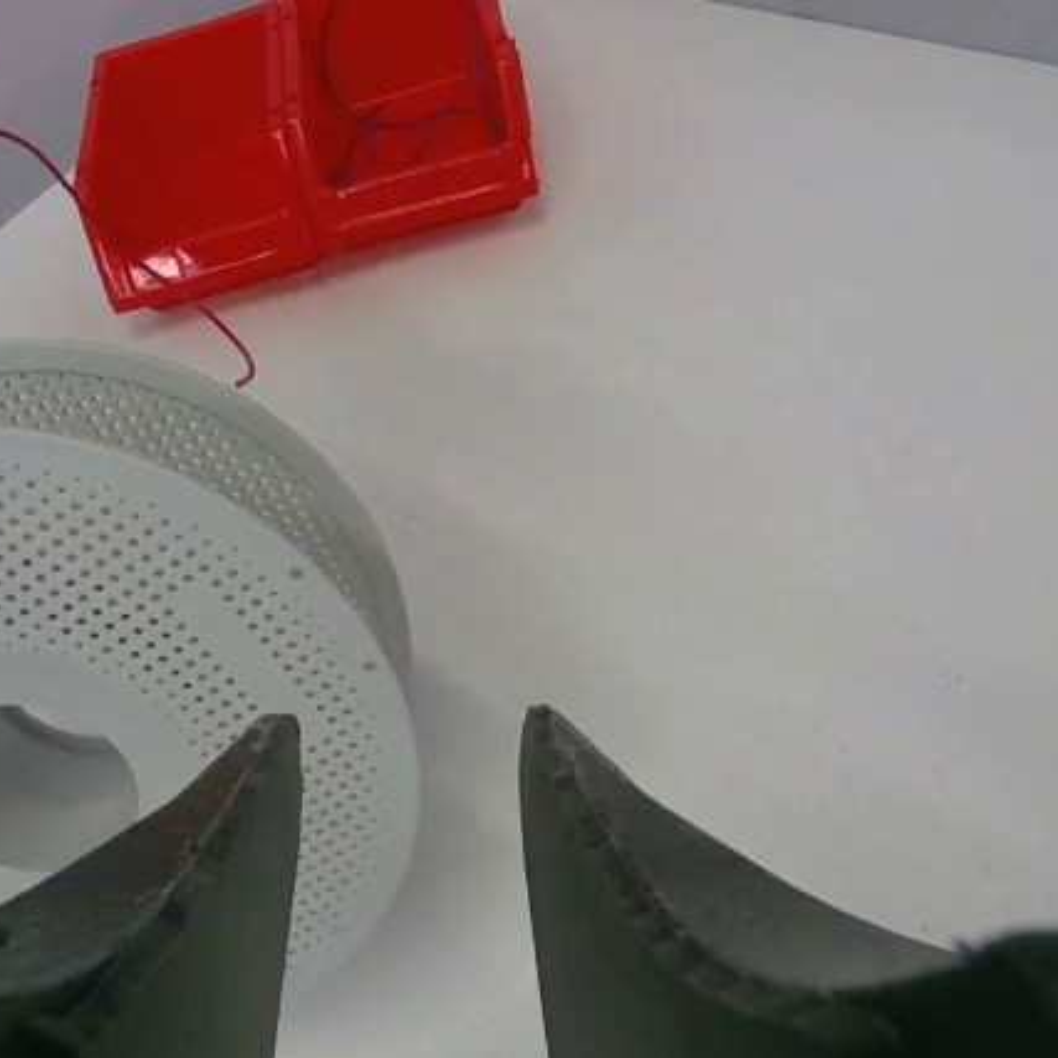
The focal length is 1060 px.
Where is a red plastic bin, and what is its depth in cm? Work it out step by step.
Pixel: (310, 130)
Endpoints: (82, 194), (518, 68)
Apparent size = √((518 − 82)² + (194 − 68)²) = 454 px
Real size ≈ 24.3 cm
Depth = focal length × real size / apparent size = 1060 × 24.3 / 454 = 56.7 cm
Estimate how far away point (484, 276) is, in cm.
56.7
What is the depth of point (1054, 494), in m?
0.41
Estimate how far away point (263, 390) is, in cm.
56.3
